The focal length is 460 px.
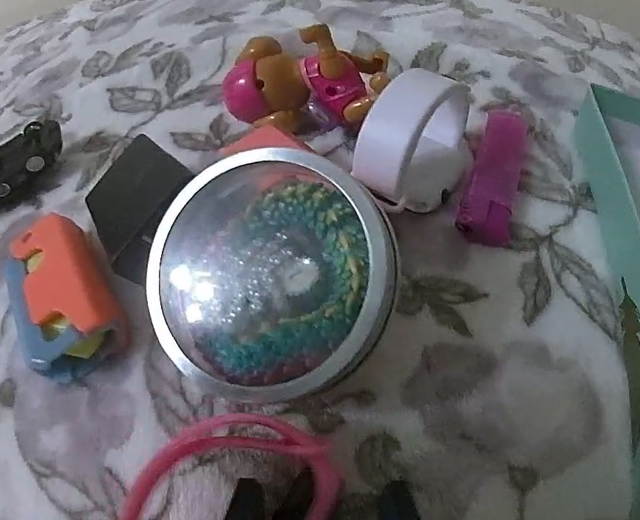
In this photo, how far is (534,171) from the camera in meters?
0.188

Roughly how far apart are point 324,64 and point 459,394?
0.142m

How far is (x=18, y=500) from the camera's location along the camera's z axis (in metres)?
0.119

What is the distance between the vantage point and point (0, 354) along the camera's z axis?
15.5cm

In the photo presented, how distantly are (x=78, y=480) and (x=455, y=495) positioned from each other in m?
0.122

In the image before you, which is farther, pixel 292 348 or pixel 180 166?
pixel 180 166

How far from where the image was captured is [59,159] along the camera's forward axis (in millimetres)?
228

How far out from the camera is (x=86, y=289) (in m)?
0.144

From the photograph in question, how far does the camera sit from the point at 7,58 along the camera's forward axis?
1.228 feet

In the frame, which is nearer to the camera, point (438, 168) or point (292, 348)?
point (292, 348)

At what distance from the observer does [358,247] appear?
4.49 inches

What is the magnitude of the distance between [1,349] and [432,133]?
0.674 ft

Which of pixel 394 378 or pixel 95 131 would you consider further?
pixel 95 131

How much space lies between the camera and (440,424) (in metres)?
0.127

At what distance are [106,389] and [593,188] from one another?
0.214 metres

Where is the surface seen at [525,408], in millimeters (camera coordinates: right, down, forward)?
(65, 44, 127)

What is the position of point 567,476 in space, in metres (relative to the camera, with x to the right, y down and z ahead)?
(0.077, 0.062, 0.113)

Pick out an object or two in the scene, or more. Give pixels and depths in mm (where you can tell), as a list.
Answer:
- black box (140, 204): 149 mm
- black toy car (7, 170): 199 mm
- clear lid (269, 274)
- pink wristband (228, 488)
- white ring (413, 137)
